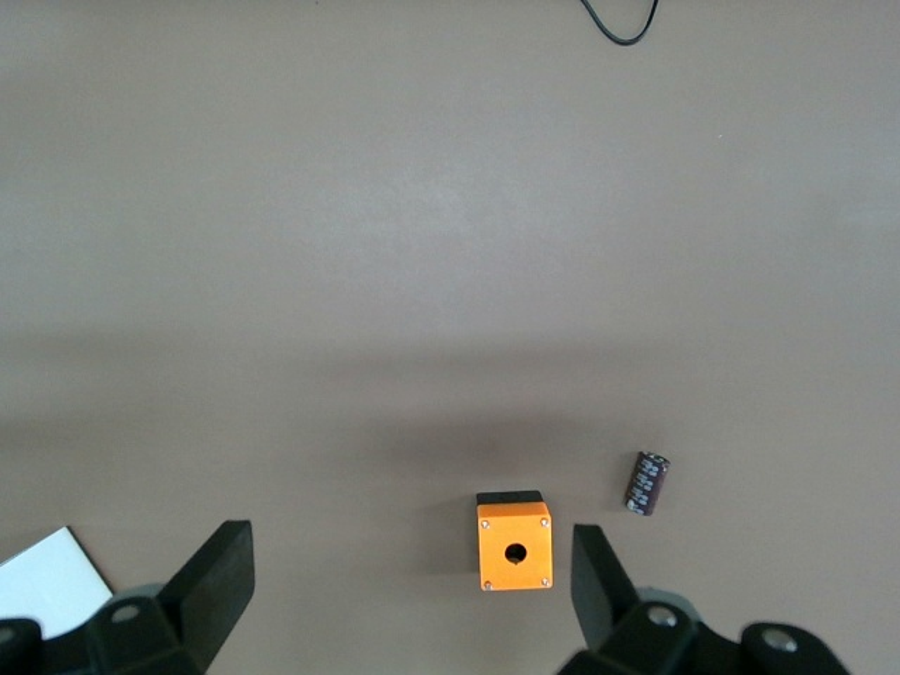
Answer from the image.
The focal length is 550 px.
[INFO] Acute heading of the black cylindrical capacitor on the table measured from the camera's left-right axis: 73°
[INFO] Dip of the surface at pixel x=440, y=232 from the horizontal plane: 0°
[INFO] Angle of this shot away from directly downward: 7°
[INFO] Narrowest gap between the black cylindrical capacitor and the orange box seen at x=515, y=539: 90 millimeters
